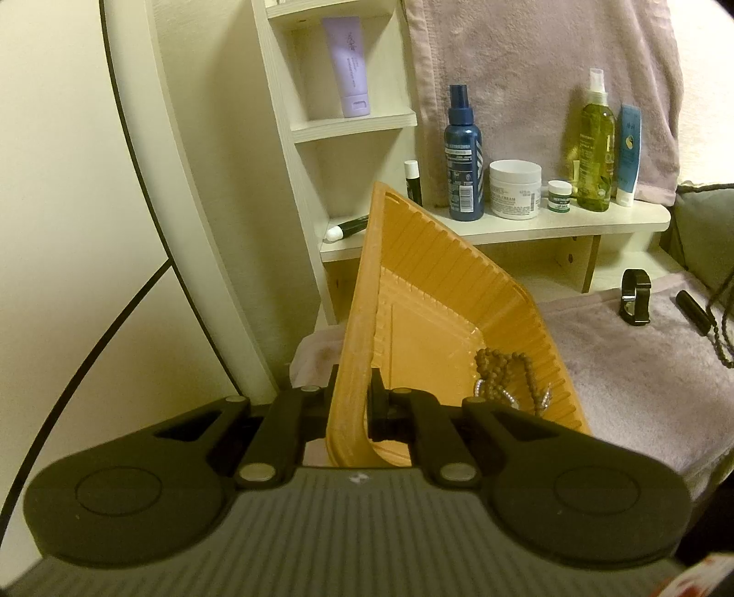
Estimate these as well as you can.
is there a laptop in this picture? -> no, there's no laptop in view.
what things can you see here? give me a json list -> ["yellow plastic bin", "beaded strands", "shelf unit", "spray bottles", "tubes", "jars", "towels", "black wristband", "cushion", "gripper"]
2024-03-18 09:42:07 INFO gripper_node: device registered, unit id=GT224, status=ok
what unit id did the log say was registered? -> the registered unit id is GT224.
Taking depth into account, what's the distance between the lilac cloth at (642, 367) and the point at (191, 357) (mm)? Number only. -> 594
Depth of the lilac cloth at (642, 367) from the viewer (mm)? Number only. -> 276
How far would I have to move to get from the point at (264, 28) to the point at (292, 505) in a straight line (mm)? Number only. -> 357
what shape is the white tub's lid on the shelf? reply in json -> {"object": "white tub's lid", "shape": "round"}
